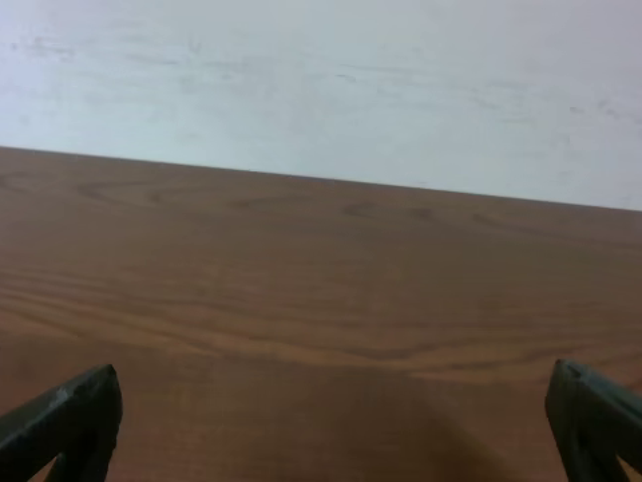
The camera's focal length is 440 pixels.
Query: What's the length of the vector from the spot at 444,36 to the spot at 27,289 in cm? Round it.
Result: 49 cm
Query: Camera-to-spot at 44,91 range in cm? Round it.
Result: 58 cm
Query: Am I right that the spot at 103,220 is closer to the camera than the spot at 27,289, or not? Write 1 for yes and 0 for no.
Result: 0
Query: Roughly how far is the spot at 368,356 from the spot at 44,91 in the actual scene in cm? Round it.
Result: 56 cm
